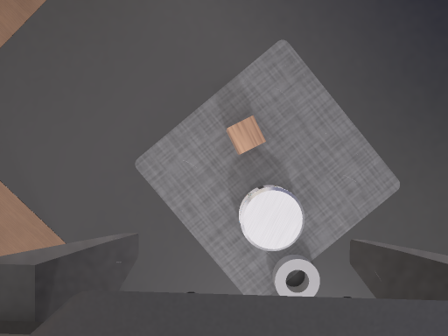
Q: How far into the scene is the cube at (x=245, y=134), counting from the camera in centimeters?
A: 38.1cm
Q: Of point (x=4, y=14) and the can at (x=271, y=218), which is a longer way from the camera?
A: point (x=4, y=14)
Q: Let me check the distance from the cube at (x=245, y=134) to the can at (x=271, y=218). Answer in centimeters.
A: 11.3cm
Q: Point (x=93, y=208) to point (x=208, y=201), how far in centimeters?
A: 16.2cm
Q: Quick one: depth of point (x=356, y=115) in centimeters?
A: 42.0cm
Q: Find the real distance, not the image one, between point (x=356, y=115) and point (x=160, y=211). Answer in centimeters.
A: 30.7cm
